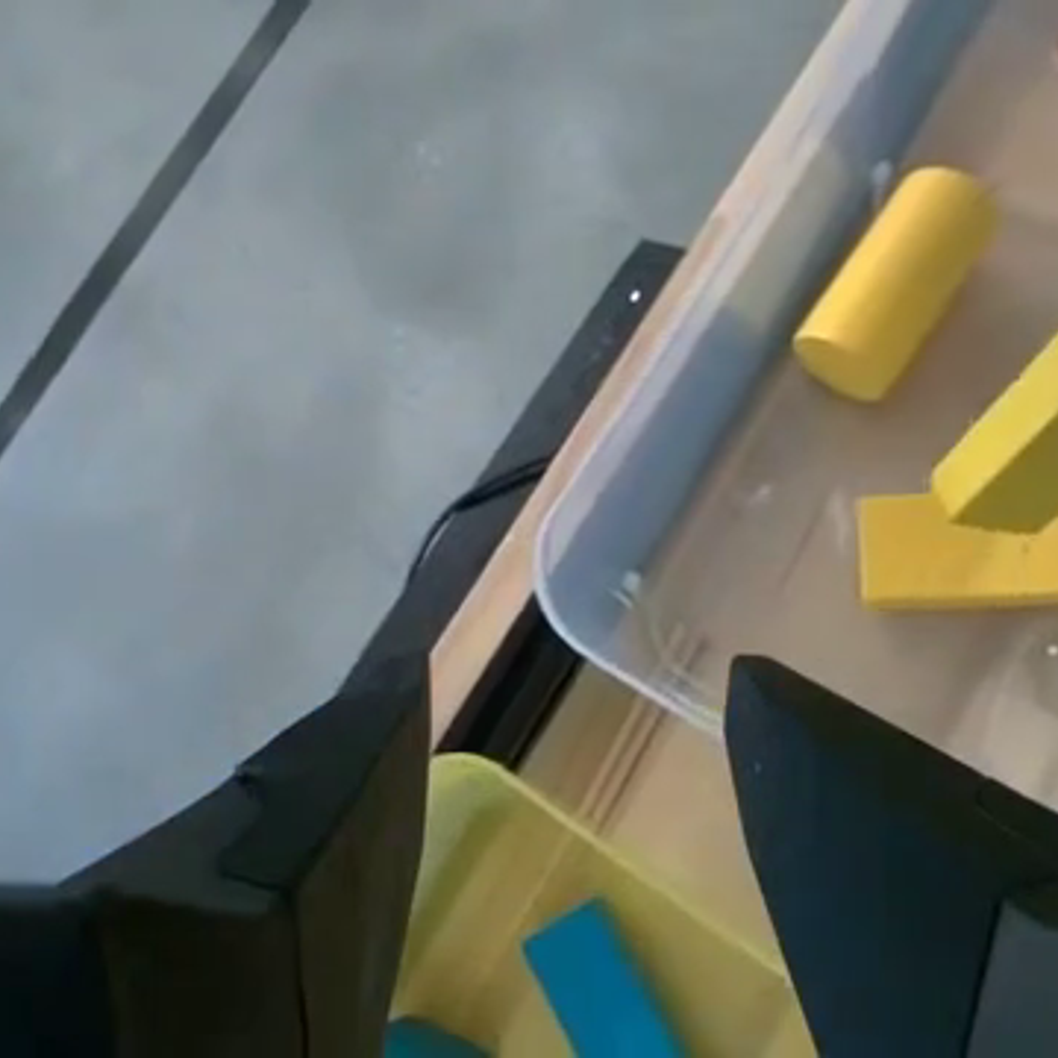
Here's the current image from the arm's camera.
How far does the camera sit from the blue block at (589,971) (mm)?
About 245 mm.
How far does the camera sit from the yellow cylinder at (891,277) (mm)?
About 258 mm.
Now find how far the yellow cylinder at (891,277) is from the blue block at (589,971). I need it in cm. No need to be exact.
Roughly 20 cm in a straight line.
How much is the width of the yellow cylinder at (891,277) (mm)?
31 mm or so.
